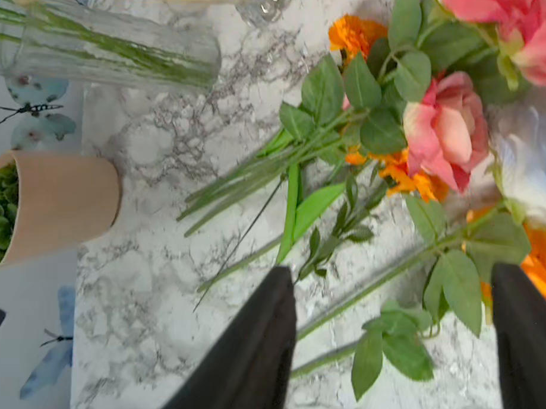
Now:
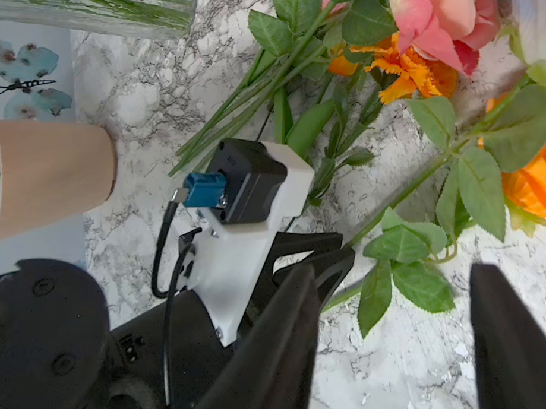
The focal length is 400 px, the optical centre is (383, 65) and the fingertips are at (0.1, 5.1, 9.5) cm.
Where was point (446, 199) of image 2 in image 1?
[432, 288]
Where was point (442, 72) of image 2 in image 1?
[440, 186]
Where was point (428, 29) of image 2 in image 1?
[433, 157]
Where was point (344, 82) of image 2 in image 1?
[354, 169]
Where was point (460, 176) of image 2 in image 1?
[444, 271]
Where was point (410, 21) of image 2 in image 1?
[420, 147]
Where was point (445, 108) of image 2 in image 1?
[437, 211]
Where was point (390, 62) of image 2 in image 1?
[398, 169]
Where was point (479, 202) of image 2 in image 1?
[459, 299]
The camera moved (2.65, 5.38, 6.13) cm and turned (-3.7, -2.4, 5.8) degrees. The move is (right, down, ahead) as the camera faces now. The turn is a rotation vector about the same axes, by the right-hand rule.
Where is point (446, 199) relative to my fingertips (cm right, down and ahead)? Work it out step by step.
Match in image 1: (432, 288)
Lens distortion: small, but non-square pixels can throw off triangulation
Estimated depth ≈ 24.2 cm
Right of the camera ≈ 3.8 cm
Down from the camera ≈ 7.6 cm
From the fingertips = (right, down, depth) - fingertips = (3.8, 7.6, 24.2) - (0.1, 5.1, 9.5) = (3.7, 2.5, 14.7) cm
Is that point where the fingertips would close? no
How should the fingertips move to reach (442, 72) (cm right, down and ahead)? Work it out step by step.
Match in image 1: (440, 186)
Lens distortion: small, but non-square pixels can throw off triangulation
Estimated depth ≈ 23.6 cm
Right of the camera = (x - centre x) · depth / focal length = (442 - 383) · 23.6 / 400 = 3.5 cm
Down from the camera = (y - centre y) · depth / focal length = (72 - 65) · 23.6 / 400 = 0.4 cm
From the fingertips = (right, down, depth) - fingertips = (3.5, 0.4, 23.6) - (0.1, 5.1, 9.5) = (3.4, -4.7, 14.1) cm
Is that point where the fingertips would close? no
